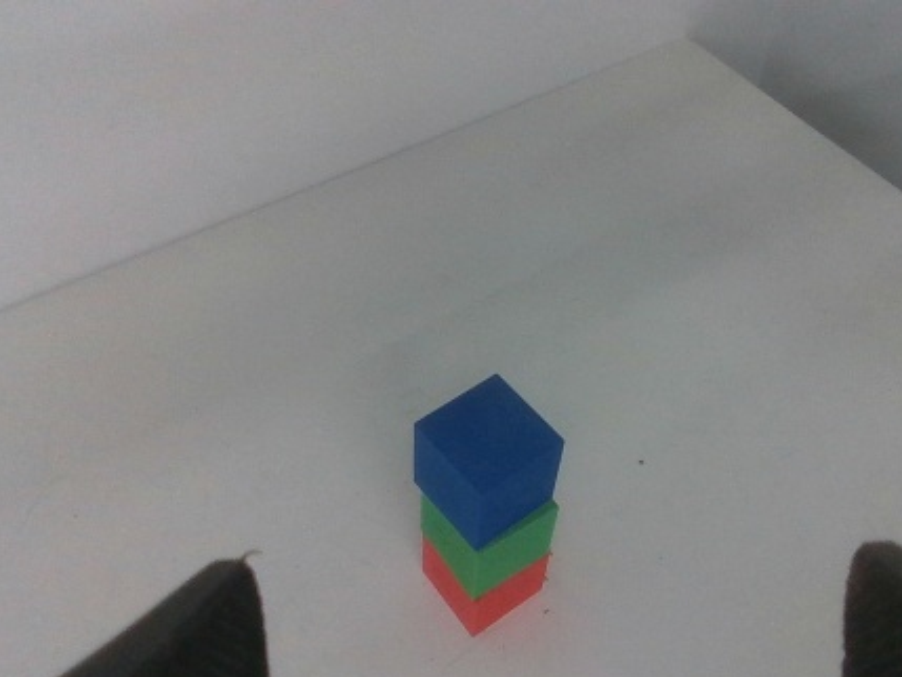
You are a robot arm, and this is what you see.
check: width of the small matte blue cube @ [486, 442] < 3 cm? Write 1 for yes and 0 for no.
0
